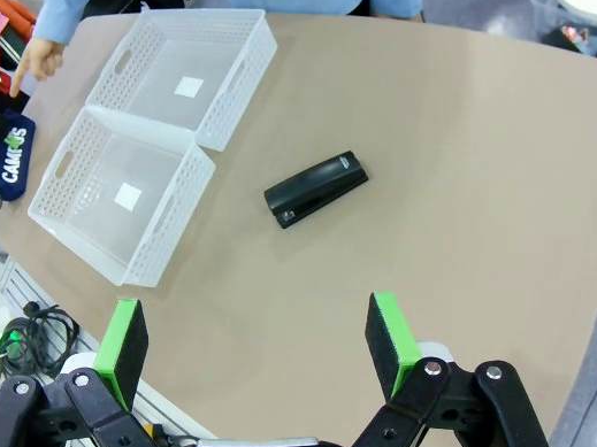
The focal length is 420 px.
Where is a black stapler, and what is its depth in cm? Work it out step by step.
Pixel: (297, 197)
Endpoints: (271, 211), (358, 162)
Size in pixels = √((358 − 271)² + (211 − 162)²) = 100 px
True size ≈ 11.2 cm
Distance from the camera = focal length × true size ÷ size in pixels = 420 × 11.2 ÷ 100 = 47.0 cm
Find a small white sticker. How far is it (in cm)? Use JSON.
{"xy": [189, 86], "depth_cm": 68.1}
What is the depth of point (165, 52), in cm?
75.4
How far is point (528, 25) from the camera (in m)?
1.338
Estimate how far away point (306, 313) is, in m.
0.447
